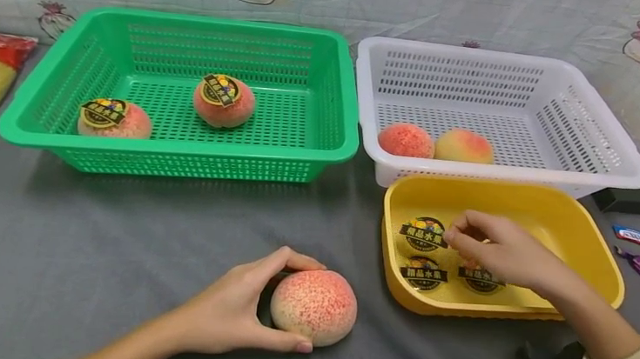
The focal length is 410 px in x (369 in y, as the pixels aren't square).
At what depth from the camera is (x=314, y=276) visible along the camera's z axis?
0.377m

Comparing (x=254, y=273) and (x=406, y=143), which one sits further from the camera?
(x=406, y=143)

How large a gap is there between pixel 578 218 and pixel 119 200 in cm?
52.0

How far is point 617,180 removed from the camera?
466 mm

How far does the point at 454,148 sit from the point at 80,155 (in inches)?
16.77

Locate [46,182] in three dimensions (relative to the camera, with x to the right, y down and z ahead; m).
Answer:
(-0.308, 0.001, 0.486)

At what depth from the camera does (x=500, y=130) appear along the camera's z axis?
0.637 m

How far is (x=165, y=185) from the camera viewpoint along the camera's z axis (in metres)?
0.499

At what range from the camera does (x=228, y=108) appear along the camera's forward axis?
513mm

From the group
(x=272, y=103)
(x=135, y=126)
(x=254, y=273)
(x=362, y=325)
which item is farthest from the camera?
(x=272, y=103)

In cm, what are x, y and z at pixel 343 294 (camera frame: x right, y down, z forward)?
(2.1, 11.0, 37.1)

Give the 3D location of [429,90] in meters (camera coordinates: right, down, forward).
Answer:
(0.172, -0.155, 0.623)

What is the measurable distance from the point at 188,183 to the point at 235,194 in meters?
0.059

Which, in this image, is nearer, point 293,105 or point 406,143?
point 406,143

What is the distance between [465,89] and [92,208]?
1.785 feet

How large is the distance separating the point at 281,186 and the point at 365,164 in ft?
0.400

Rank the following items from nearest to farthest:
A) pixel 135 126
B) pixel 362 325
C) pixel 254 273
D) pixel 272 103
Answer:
pixel 254 273 < pixel 362 325 < pixel 135 126 < pixel 272 103

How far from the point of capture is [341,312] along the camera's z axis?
36.5 cm

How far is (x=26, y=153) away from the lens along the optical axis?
1.654ft

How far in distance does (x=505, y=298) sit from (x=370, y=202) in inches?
7.46

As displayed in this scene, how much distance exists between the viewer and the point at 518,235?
0.363 m

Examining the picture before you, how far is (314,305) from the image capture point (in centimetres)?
36.1

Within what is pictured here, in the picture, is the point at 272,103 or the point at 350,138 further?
the point at 272,103
